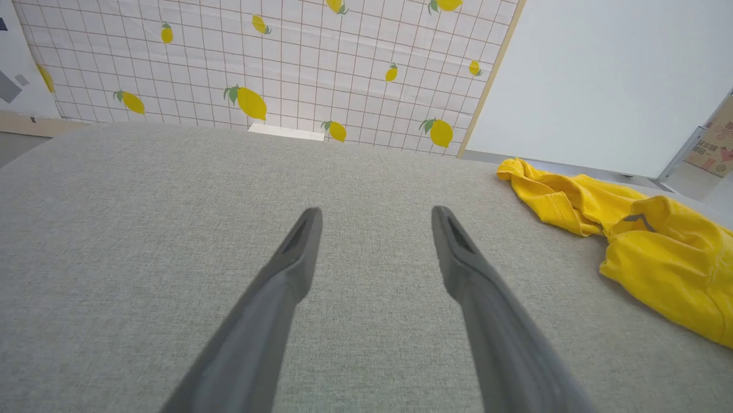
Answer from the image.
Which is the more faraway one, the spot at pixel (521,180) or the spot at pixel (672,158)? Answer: the spot at pixel (672,158)
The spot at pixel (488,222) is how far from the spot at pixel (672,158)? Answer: ~64.8in
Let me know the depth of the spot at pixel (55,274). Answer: ~6.4in
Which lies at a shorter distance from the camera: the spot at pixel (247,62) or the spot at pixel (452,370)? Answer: the spot at pixel (452,370)
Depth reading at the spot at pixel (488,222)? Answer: ~10.8in
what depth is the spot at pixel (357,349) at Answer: ~6.2in
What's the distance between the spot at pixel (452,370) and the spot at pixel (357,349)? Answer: ~2.2in
